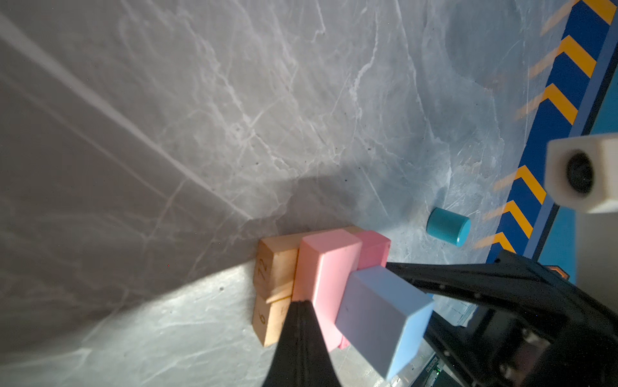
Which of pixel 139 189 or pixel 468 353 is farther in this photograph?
pixel 468 353

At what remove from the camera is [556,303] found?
9.8cm

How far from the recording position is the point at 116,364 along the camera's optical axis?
8.3 centimetres

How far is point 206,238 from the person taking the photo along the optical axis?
0.091m

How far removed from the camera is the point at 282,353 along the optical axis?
0.216ft

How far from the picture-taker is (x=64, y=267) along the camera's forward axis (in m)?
0.066

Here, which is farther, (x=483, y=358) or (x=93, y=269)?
(x=483, y=358)

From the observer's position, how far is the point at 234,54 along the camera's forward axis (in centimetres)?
7.9

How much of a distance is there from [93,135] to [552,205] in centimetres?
75.6

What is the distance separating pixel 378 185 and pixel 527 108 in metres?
0.413

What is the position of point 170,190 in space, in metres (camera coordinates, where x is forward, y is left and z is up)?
(0.078, 0.047, 0.000)

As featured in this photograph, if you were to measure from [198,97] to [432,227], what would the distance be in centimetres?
24.3

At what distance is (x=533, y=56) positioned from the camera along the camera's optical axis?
0.311 m

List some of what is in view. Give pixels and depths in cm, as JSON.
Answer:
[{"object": "light-blue cube", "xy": [385, 318], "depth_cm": 9.7}]

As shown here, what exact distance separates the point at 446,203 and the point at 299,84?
0.782 feet

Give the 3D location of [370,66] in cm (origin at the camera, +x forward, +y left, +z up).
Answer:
(12.2, -3.9, 6.5)

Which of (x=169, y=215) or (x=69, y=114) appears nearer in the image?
(x=69, y=114)

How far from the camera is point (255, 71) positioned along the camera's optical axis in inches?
3.34
